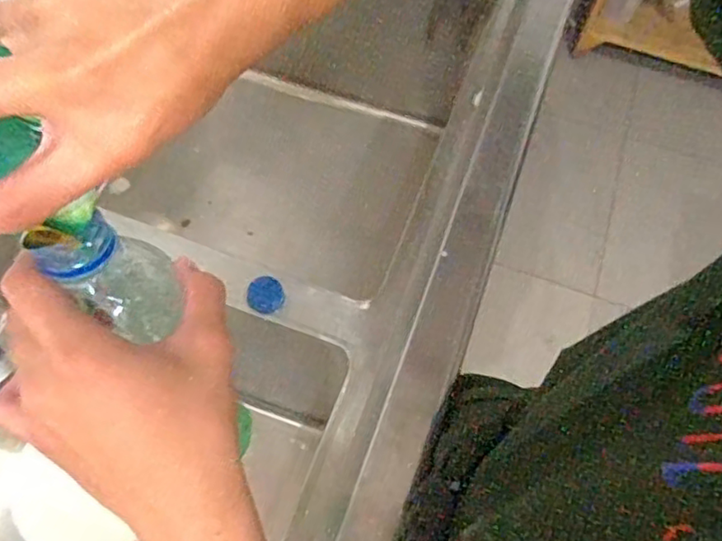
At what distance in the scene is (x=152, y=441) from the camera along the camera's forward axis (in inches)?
9.88

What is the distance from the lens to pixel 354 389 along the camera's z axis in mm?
530

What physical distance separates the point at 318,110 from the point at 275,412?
0.528 meters

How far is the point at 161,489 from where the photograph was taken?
0.251m

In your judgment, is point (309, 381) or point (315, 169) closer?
point (309, 381)

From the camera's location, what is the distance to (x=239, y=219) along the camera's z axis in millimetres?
968

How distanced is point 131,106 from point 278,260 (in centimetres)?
77.1

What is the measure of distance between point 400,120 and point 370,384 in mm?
640

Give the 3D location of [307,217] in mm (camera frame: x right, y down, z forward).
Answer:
(-87, -87, 1015)

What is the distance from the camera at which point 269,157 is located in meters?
1.021

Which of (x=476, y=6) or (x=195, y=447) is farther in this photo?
(x=476, y=6)

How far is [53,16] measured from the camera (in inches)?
7.57

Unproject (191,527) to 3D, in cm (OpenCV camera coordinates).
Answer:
(-7.0, 10.6, 25.3)

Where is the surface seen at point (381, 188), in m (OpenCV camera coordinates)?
(0.035, -0.140, 1.063)

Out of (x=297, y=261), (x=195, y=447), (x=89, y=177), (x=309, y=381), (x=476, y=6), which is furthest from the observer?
(x=297, y=261)

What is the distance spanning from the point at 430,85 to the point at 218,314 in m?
0.814

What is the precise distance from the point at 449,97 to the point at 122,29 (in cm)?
88.5

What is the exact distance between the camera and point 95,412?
0.810ft

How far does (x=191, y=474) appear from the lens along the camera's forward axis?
25.5 centimetres

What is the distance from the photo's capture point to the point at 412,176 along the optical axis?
1.073 meters

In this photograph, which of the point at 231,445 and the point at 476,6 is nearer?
the point at 231,445

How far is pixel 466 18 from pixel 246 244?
0.467 m

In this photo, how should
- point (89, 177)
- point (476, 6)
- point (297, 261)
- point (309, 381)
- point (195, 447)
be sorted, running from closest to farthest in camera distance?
point (89, 177), point (195, 447), point (309, 381), point (476, 6), point (297, 261)
